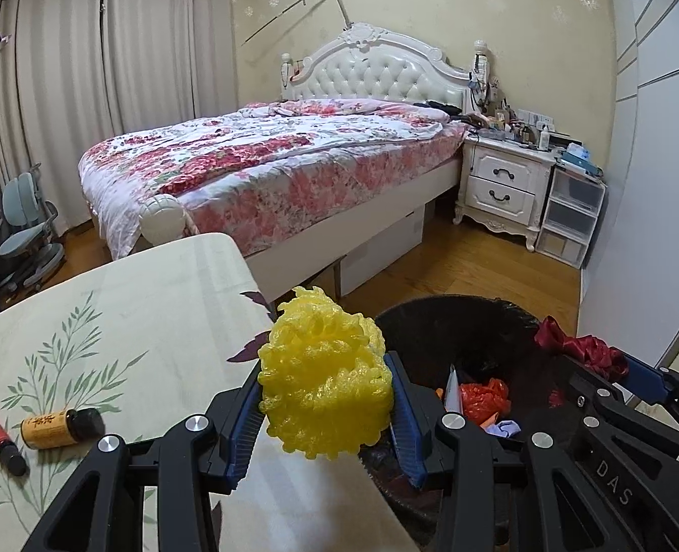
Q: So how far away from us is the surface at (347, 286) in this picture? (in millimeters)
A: About 1257 millimeters
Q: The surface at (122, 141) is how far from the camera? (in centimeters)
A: About 145.7 centimeters
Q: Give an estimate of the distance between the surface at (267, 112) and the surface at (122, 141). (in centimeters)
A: About 101.8 centimeters
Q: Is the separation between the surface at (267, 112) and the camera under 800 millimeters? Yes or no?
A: No
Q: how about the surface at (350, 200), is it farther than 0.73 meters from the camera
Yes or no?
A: Yes
